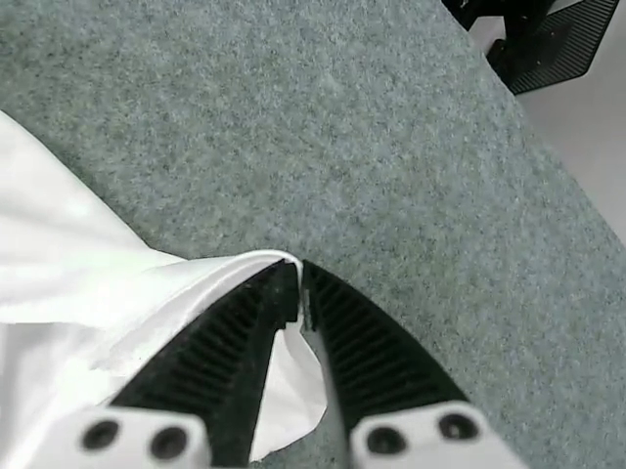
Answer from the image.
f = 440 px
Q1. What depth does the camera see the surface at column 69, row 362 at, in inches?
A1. 7.8 in or so.

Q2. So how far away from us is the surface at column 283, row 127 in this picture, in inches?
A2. It's 10.3 in away.

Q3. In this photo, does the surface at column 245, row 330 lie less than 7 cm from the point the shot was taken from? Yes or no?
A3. no

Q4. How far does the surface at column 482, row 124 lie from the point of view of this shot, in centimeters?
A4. The surface at column 482, row 124 sits about 33.0 cm away.

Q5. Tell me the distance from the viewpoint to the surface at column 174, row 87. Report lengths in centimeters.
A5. 23.6 cm.

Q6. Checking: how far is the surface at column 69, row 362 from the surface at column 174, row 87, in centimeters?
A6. About 14.4 cm.

